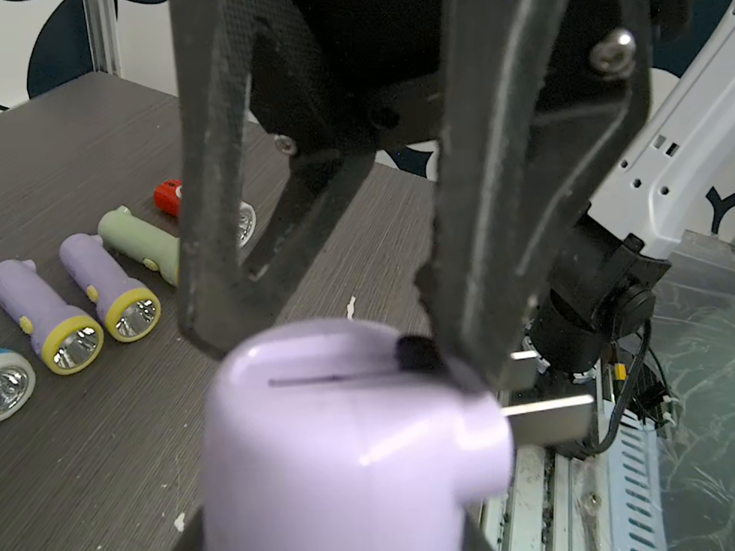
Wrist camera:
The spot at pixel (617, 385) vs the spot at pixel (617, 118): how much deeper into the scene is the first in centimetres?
39.5
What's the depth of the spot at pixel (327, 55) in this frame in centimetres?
12.5
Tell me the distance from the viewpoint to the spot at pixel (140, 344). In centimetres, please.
43.0
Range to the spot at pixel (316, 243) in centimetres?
11.6
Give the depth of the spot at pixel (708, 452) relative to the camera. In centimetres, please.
46.7
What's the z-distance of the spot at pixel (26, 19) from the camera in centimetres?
67.8
